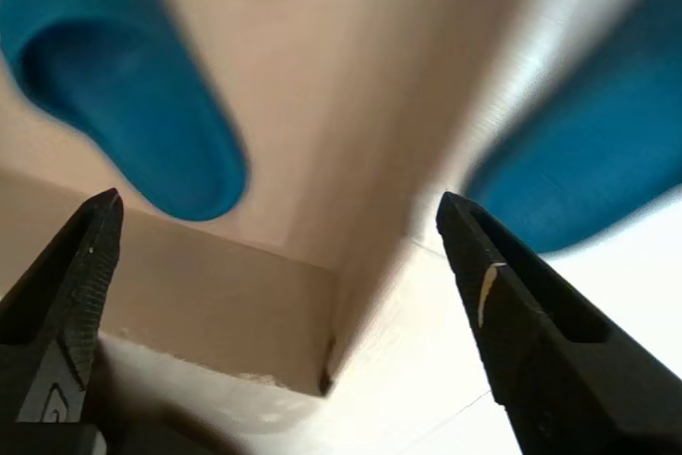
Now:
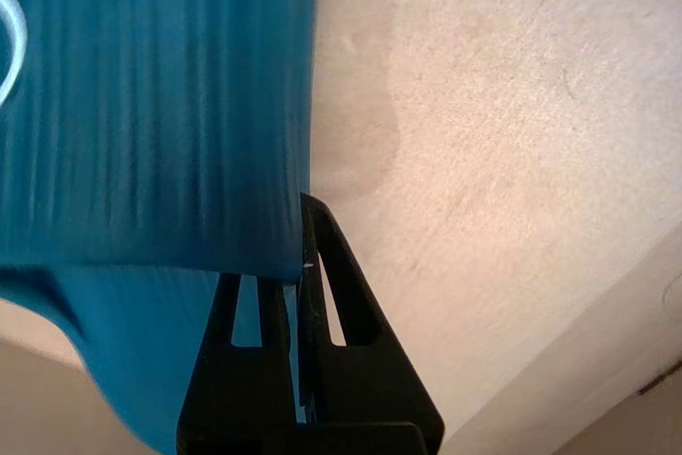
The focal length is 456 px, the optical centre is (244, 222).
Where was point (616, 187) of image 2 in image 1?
[306, 9]
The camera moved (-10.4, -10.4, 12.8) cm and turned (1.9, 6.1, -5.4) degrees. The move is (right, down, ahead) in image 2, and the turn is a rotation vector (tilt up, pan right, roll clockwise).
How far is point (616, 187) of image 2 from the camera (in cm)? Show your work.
Match in image 1: (306, 9)
Lens distortion: small
Corrected for the turn = (306, 9) rotated by (-1.9, -6.1, 5.4) degrees = (275, 34)
Parallax in x = 275 - 616 = -341 px
Pixels from centre = 275 - 244 = 31 px
Depth = (focal length * move right - pixels from centre * move ahead) / parallax = (456 * (-10.4) - 31 * 12.8) / (-341) = (-4742.4 - 396.8) / (-341) = -5139.2 / (-341) = 15.1 cm
